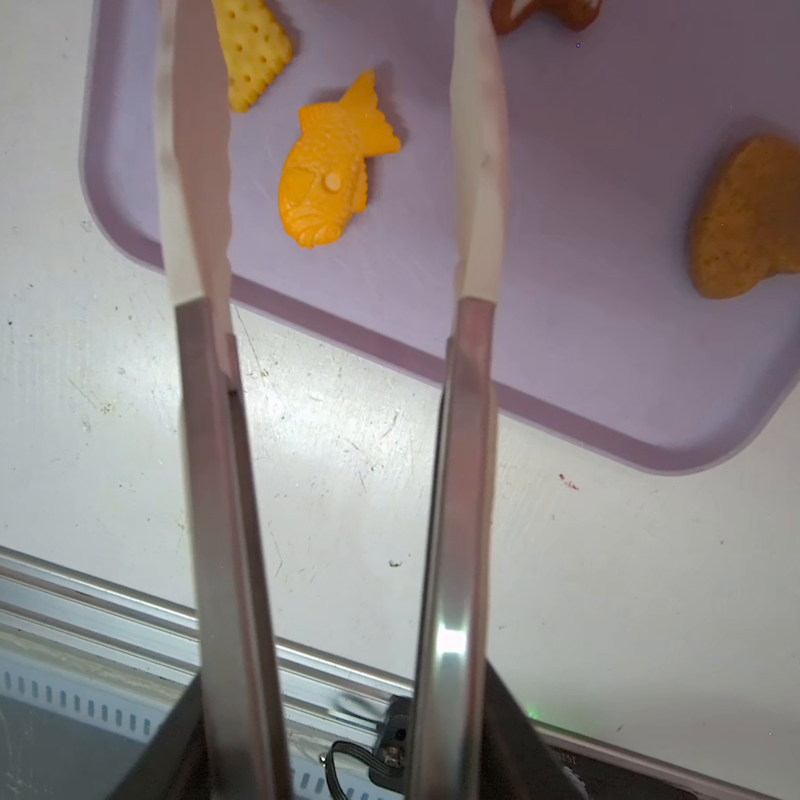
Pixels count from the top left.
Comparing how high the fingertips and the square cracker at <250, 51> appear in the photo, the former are lower.
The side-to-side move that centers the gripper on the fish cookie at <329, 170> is 1.1cm left.
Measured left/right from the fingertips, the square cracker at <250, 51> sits 4.2cm left.
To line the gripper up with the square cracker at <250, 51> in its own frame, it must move 12.4cm up.
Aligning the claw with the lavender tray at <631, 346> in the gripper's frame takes 12.5cm right and 1.8cm up.
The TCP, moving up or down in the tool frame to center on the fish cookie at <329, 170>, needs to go 8.4cm up.
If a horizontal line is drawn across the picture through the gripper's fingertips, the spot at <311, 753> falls below it.
